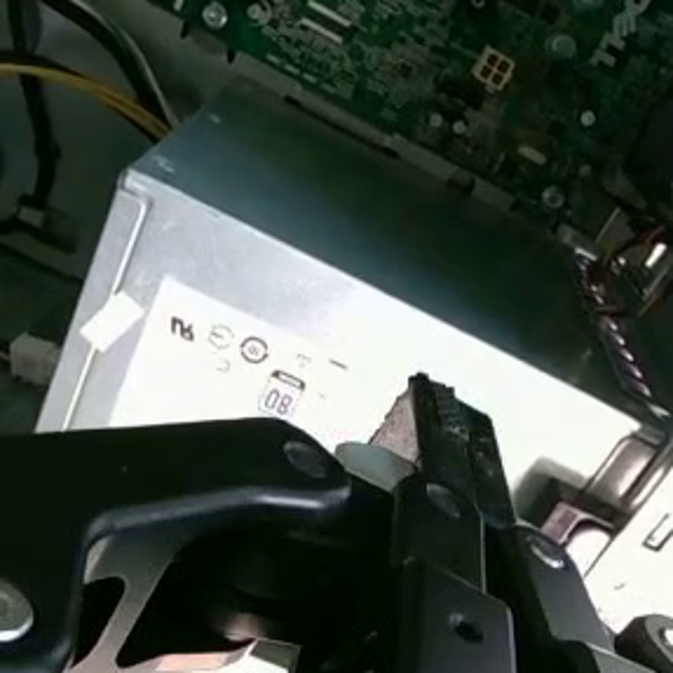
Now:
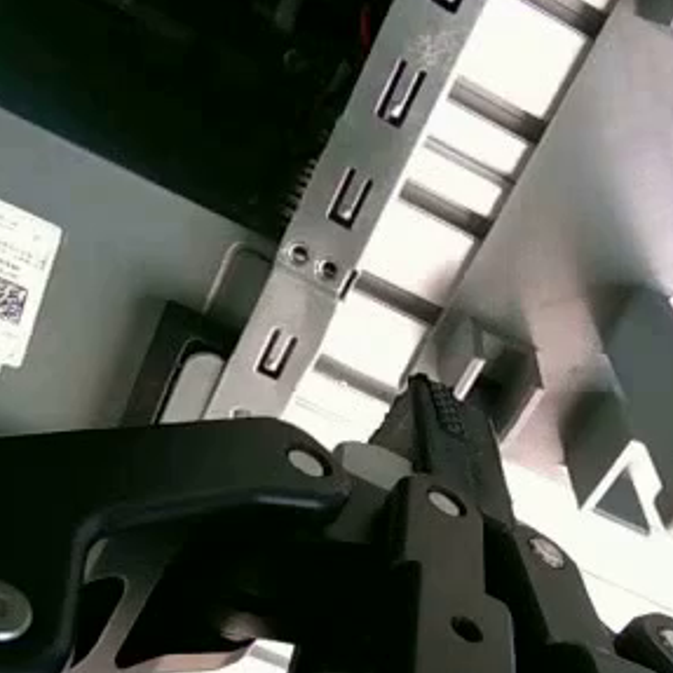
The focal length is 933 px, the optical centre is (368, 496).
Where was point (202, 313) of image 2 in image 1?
[581, 489]
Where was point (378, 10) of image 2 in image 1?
out of view
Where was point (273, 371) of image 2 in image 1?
[655, 546]
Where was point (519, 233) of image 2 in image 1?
out of view
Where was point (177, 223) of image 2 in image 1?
[574, 415]
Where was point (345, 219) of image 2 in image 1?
out of view
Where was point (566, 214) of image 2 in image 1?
out of view
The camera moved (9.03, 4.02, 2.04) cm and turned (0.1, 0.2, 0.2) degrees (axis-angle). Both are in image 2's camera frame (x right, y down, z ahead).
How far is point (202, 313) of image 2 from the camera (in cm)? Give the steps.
Match in image 1: (581, 489)
Lens distortion: small
Corrected for the turn = (581, 489) rotated by (-0.1, -0.2, -0.2) degrees = (578, 490)
Shift in x = 578 − 202 = 376 px
Pixels from centre = 578 − 368 = 210 px
Depth = (focal length × move right − pixels from centre × move ahead) ÷ shift = (933 × 9.03 − 210 × 2.04) ÷ 376 = (8424.99 − 428.4) ÷ 376 = 7996.59 ÷ 376 = 21.3 cm
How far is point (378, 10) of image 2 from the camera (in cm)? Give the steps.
Match in image 1: out of view, so can't triangulate
Estimated depth ≈ 17.5 cm
